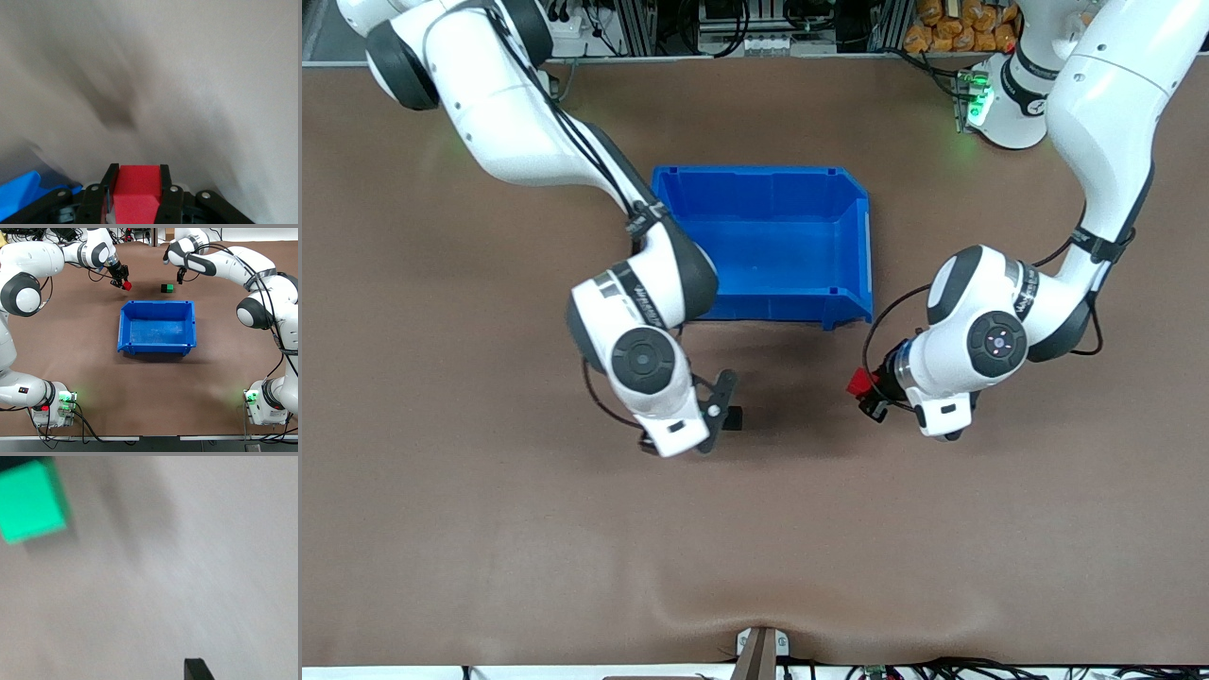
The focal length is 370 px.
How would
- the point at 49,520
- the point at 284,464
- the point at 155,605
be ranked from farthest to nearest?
the point at 155,605, the point at 284,464, the point at 49,520

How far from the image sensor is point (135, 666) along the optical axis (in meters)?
0.263

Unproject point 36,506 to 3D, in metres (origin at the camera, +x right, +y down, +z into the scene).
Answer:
(-0.059, -0.032, 0.188)

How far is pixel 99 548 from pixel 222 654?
0.109 metres

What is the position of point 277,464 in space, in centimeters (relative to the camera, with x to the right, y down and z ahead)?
(7.5, -6.1, 22.4)

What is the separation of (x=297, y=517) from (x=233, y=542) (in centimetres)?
4.0

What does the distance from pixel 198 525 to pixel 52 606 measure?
10.8cm

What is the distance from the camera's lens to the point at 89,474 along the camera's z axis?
218 millimetres

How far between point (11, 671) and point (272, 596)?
0.600 feet

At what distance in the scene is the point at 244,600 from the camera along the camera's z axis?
0.251 m

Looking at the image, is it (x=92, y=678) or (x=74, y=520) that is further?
(x=92, y=678)

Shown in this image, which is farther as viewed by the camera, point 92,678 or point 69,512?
point 92,678

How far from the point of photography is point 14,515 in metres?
0.188

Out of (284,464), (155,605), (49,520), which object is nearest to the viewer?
(49,520)

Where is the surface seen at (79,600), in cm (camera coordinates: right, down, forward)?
(-4.6, 2.1, 24.5)

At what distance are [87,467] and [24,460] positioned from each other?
45mm

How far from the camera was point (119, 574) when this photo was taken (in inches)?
9.48

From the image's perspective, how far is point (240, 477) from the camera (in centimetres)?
22.5

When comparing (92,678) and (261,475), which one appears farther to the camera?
(92,678)

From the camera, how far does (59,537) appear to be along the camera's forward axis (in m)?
0.230

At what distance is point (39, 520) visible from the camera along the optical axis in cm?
19.0

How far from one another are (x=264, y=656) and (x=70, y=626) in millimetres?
131

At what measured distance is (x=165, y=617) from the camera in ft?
0.827
